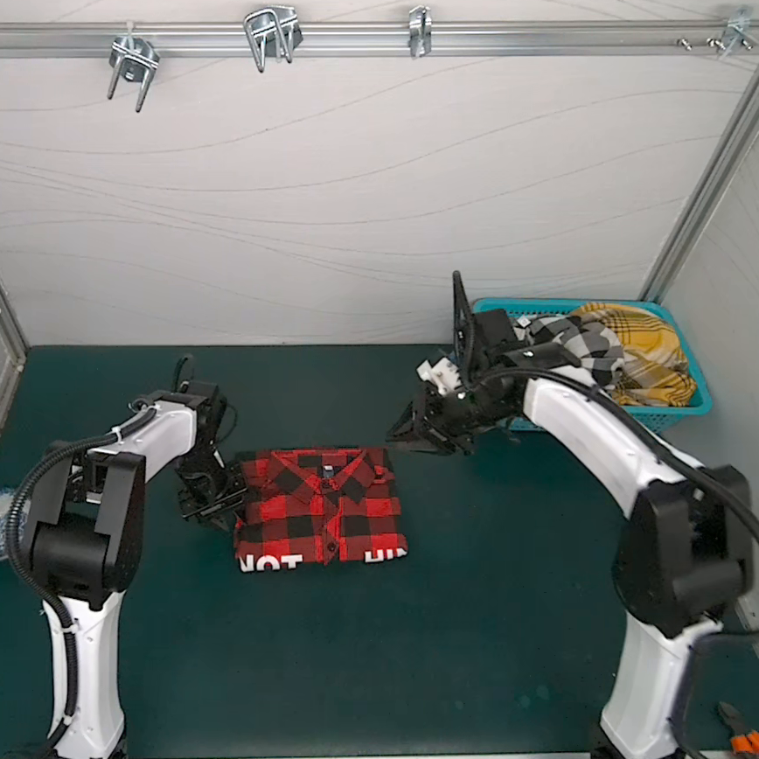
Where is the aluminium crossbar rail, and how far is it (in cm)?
(365, 37), 81.1 cm
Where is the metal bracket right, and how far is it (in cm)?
(739, 31), 79.0 cm
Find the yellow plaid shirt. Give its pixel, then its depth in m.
(655, 369), 1.070 m
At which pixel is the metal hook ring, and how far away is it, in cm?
(421, 45), 80.5 cm
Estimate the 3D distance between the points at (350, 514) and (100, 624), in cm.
45.5
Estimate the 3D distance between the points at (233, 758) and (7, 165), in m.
0.910
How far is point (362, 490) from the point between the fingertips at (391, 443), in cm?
12.1
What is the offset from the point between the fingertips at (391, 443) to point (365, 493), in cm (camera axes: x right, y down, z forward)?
-2.7, 8.3, 8.9
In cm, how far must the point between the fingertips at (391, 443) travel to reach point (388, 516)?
12.6
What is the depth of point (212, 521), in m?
0.914
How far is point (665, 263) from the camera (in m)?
1.123
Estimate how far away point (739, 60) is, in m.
0.887
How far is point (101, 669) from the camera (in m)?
0.621
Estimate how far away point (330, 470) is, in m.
1.012
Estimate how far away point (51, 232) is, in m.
1.077
